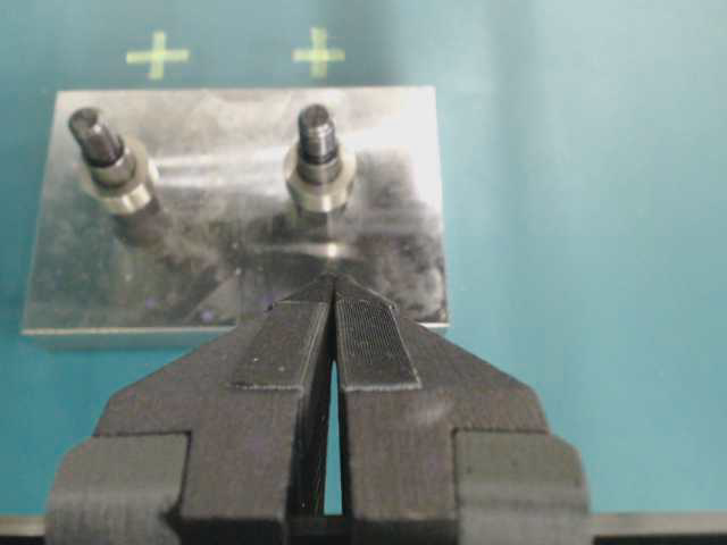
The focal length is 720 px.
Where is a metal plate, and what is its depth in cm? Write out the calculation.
Position in the image: (235, 249)
Endpoints: (38, 219), (441, 214)
Apparent size = sqrt((441 - 38)^2 + (219 - 214)^2) = 403 px
Physical size ≈ 14.7 cm
Distance = focal length * physical size / apparent size = 720 * 14.7 / 403 = 26.3 cm
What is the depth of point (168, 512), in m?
0.075
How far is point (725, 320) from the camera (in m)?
0.272
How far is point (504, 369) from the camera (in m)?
0.265
